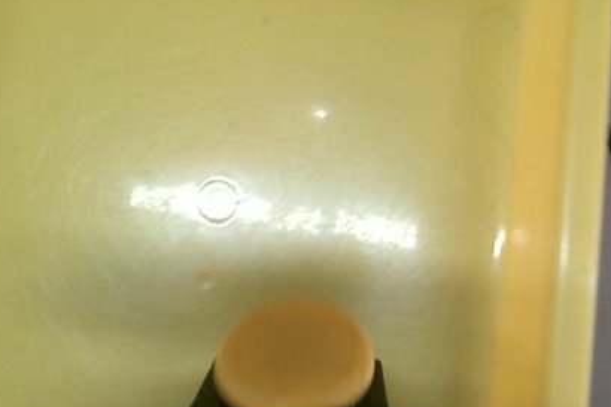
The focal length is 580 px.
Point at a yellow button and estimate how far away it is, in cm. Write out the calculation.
Pixel: (297, 361)
Edge pixels: (215, 366), (373, 355)
Apparent span = sqrt((373 - 215)^2 + (366 - 355)^2) = 158 px
Actual span ≈ 3.8 cm
Distance = focal length * actual span / apparent span = 580 * 3.8 / 158 = 13.9 cm
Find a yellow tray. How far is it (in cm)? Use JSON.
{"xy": [194, 73], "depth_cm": 22.1}
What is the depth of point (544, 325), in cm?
19.6
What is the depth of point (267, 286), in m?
0.213
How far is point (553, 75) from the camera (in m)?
0.210
